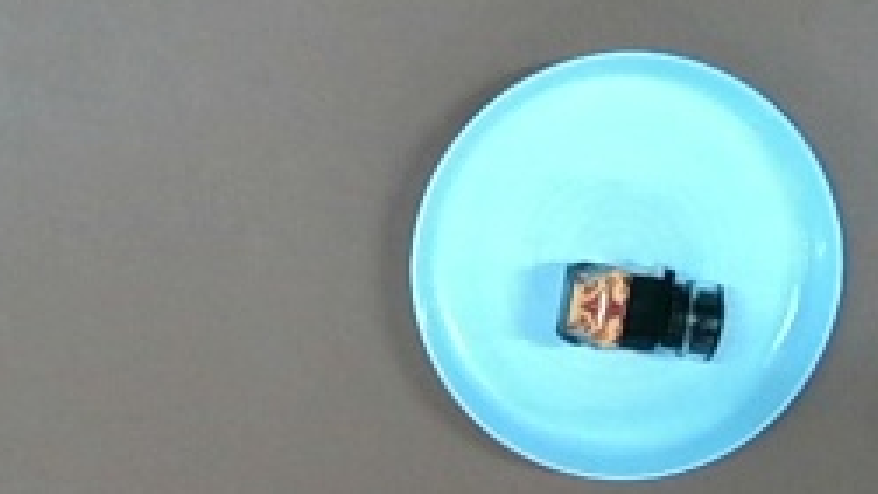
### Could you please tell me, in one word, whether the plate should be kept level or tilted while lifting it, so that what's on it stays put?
Level

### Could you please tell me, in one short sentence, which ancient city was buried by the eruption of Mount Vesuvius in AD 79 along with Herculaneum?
Pompeii was buried by that eruption.

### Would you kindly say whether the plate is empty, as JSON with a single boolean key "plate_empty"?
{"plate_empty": false}

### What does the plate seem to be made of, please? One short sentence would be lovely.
It seems to be made of smooth, hard plastic.

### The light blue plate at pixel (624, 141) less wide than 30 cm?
Yes

